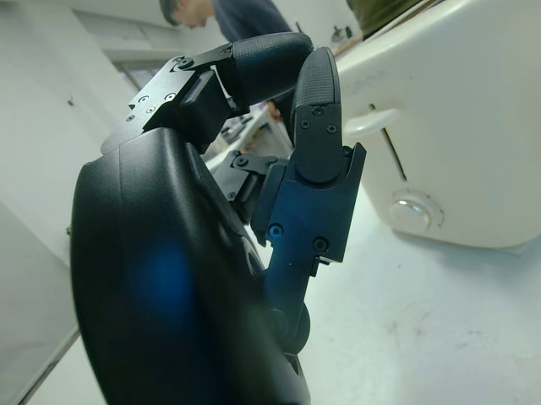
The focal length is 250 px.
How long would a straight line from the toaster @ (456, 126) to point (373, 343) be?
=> 15.8 centimeters.
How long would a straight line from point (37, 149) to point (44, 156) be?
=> 5.4 centimeters.
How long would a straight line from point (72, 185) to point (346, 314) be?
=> 202.9 centimeters.
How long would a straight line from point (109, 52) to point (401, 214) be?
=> 326.5 centimeters.
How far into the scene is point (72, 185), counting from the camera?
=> 170.0 centimeters.
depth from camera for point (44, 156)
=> 162.4 centimeters.
